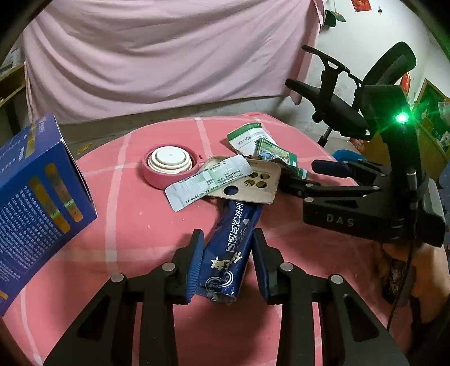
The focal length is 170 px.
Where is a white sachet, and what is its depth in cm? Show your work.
Pixel: (208, 181)
Endpoints: (168, 201), (247, 162)
Apparent size = sqrt((247 - 168)^2 + (201 - 162)^2) = 88 px
True size: about 8.1 cm
Distance from the camera = focal length * true size / apparent size = 170 * 8.1 / 88 = 15.6 cm
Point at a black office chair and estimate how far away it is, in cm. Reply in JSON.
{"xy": [346, 113], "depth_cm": 54.6}
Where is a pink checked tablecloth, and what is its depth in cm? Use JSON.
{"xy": [135, 214], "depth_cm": 12.4}
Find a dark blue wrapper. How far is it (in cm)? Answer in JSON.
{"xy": [231, 248], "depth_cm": 10.8}
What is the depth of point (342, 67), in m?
0.401
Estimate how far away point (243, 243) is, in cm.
10.7
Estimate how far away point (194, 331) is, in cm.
7.6
